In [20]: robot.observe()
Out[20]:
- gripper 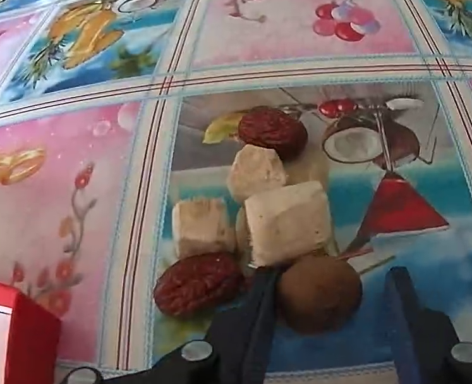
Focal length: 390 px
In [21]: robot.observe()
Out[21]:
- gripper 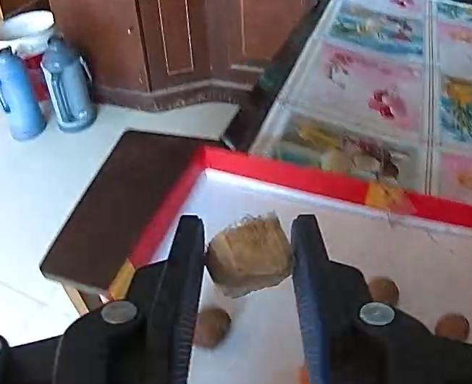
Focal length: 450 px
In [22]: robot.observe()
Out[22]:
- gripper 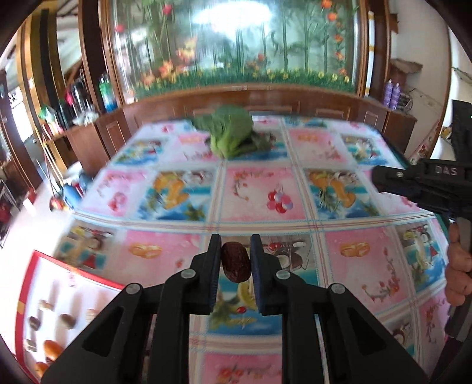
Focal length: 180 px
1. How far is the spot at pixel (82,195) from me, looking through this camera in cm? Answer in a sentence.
Its depth is about 118.0 cm.
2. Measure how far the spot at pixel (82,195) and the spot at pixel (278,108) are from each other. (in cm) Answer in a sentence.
The distance is about 171.3 cm.
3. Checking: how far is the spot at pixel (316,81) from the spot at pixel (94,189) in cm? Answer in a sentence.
My estimate is 130.4 cm.
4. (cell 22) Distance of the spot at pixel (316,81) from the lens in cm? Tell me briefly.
Around 95.3 cm.
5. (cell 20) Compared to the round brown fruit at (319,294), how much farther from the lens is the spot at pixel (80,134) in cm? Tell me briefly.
Roughly 7.9 cm farther from the camera.
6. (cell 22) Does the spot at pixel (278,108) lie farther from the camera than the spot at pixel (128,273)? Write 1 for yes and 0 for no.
1
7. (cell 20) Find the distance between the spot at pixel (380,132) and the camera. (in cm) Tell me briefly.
15.2 cm.
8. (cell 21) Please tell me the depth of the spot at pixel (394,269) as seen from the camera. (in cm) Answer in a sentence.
The depth is 27.4 cm.
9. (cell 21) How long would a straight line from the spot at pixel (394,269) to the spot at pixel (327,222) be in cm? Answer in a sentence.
I'd say 5.8 cm.
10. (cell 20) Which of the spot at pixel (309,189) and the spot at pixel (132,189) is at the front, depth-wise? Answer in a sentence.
That's the spot at pixel (309,189).
